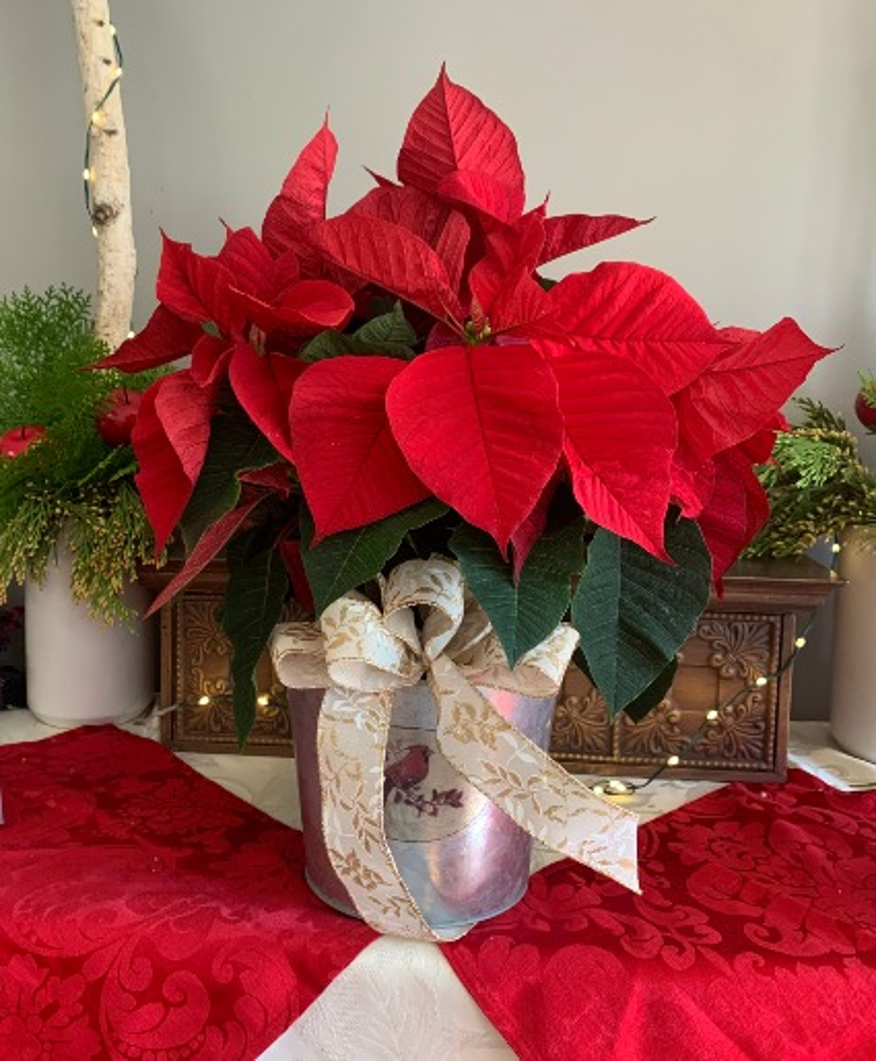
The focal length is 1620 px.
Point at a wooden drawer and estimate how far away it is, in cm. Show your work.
Location: (582, 709)
Edges: (161, 685), (786, 685)
Span in pixels = 786 - 161 = 625 px
True span ≈ 45.6 cm
Depth = focal length × true span / span in pixels = 1620 × 45.6 / 625 = 118.2 cm
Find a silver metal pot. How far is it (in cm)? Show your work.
Location: (427, 812)
Edges: (289, 691), (522, 895)
Span in pixels = √((522 - 289)² + (895 - 691)²) = 310 px
True span ≈ 18.2 cm
Depth = focal length × true span / span in pixels = 1620 × 18.2 / 310 = 95.1 cm
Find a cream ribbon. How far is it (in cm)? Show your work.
Location: (462, 730)
Edges: (330, 606), (627, 886)
Span in pixels = √((627 - 330)² + (886 - 606)²) = 408 px
True span ≈ 23.2 cm
Depth = focal length × true span / span in pixels = 1620 × 23.2 / 408 = 92.1 cm
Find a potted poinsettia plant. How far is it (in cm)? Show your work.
Location: (456, 411)
Edges: (128, 343), (759, 491)
Span in pixels = √((759 - 128)² + (491 - 343)²) = 648 px
True span ≈ 35.5 cm
Depth = focal length × true span / span in pixels = 1620 × 35.5 / 648 = 88.8 cm
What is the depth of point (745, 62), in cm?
132.7
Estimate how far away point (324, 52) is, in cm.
136.0
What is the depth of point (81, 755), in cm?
121.2
